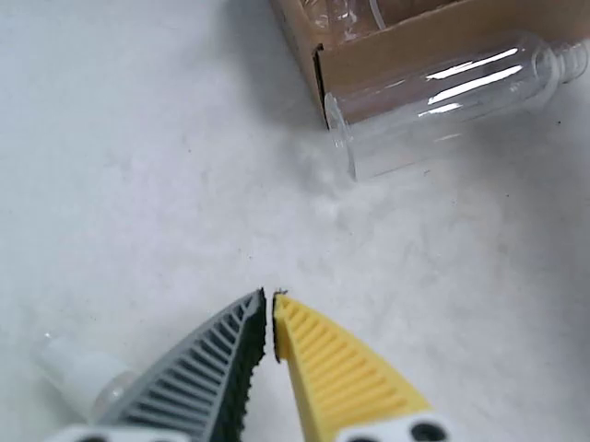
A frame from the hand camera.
Which one is deeper in the image, the uncapped bottle @ (442, 97) or the spot at pixel (109, 46)?
the spot at pixel (109, 46)
Which has the lower depth value, the spot at pixel (49, 109) or the spot at pixel (266, 268)?
the spot at pixel (266, 268)
From this vantage point, how far off is the spot at pixel (412, 325)?
0.168 m
